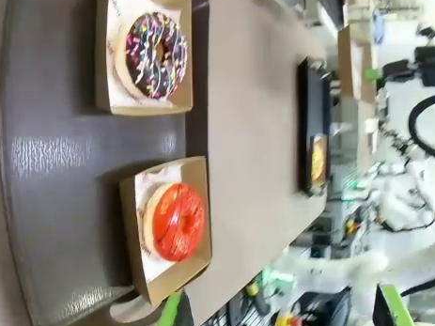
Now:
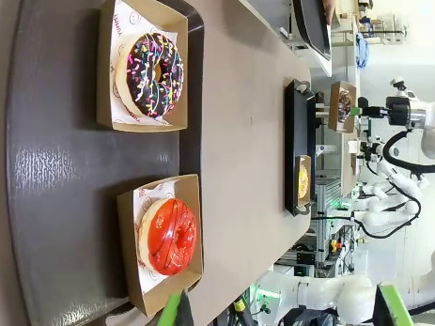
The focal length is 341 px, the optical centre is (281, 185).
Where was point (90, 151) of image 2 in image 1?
[90, 137]
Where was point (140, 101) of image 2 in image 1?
[140, 83]
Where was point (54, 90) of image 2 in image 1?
[49, 76]
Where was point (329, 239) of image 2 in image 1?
[345, 219]
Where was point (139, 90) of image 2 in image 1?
[139, 72]
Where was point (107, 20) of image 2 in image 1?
[103, 0]
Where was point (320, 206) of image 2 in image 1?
[336, 187]
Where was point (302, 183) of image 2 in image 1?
[317, 164]
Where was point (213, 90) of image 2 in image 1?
[221, 70]
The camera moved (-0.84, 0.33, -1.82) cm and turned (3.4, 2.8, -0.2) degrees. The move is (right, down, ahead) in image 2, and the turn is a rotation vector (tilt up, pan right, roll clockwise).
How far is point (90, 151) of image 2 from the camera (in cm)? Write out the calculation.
Same point in image 1: (90, 137)
Lens distortion: too large to triangulate
Depth ≈ 29.7 cm
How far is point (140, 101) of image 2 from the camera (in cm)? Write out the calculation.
Same point in image 1: (140, 83)
Lens distortion: too large to triangulate
Depth ≈ 31.7 cm
